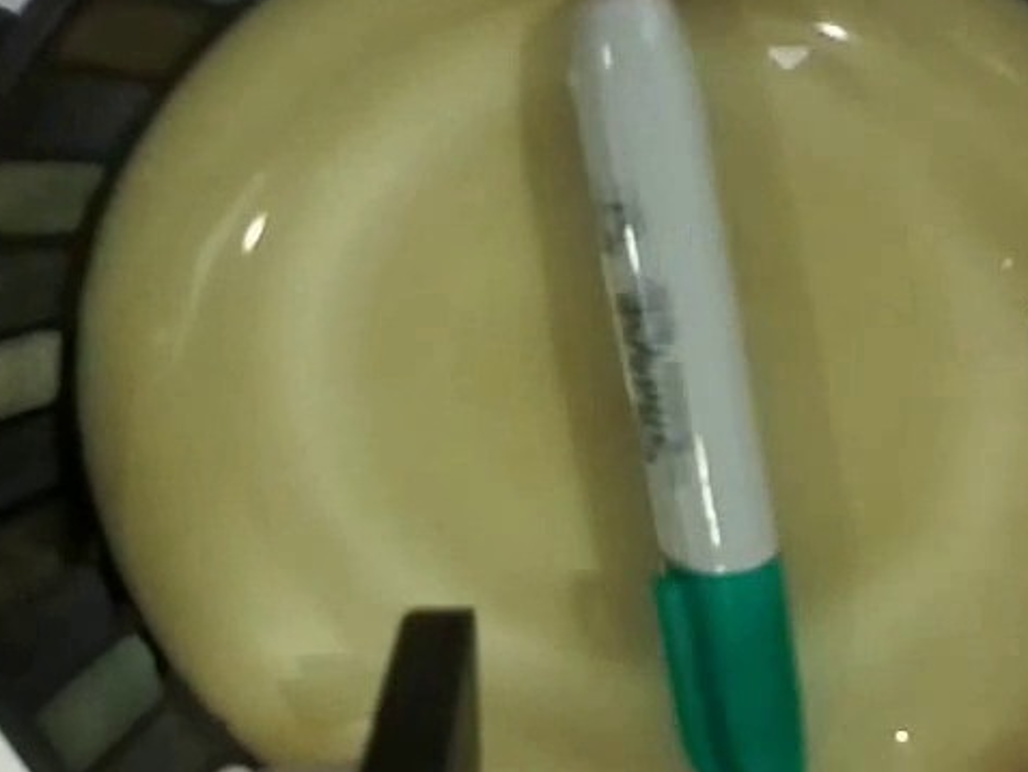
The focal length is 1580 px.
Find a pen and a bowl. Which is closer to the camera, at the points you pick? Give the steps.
Pen: at (632, 65), depth: about 21.8 cm
Bowl: at (268, 393), depth: about 24.9 cm
Comparison: 21.8 < 24.9
Closer: pen
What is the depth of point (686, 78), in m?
0.222
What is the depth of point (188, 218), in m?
0.228
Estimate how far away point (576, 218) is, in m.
0.236
